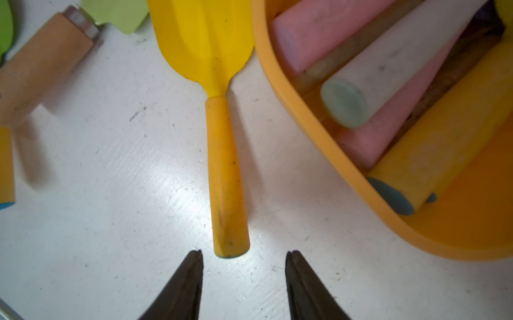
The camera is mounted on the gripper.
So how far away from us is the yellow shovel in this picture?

5 inches

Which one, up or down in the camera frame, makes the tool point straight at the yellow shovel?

up

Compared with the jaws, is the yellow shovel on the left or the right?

left

